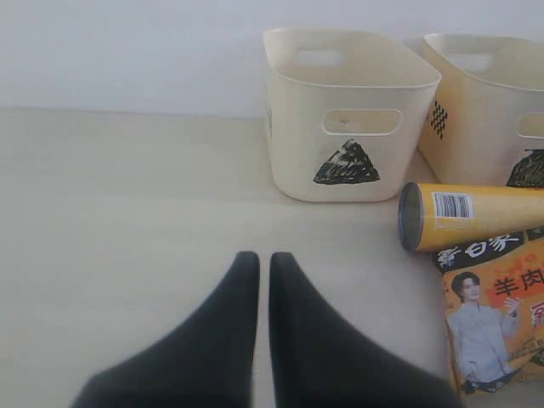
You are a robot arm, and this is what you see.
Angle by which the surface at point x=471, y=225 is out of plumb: 27°
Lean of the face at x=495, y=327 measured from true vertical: 52°
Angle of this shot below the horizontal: 34°
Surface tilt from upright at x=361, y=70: 3°
